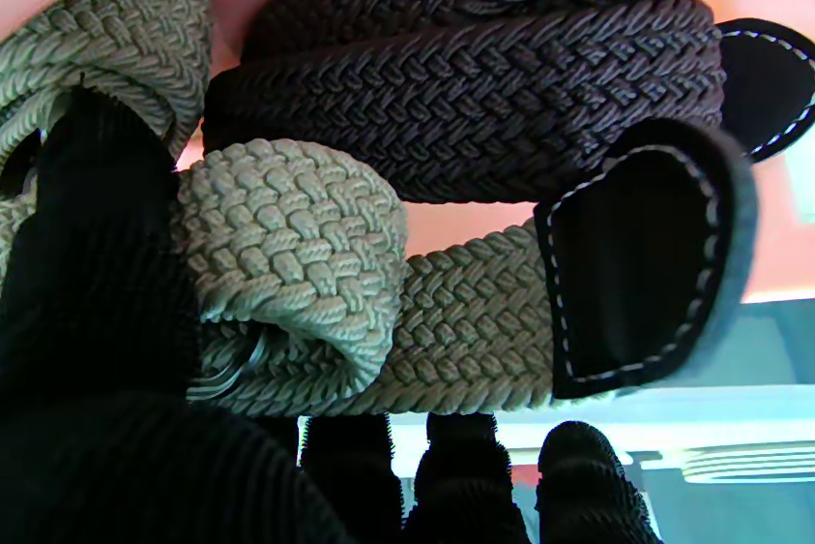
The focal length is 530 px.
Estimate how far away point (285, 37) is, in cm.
12.4
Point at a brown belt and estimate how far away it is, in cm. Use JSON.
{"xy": [480, 78], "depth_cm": 9.6}
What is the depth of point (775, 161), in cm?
11.7
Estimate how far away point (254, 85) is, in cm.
12.0
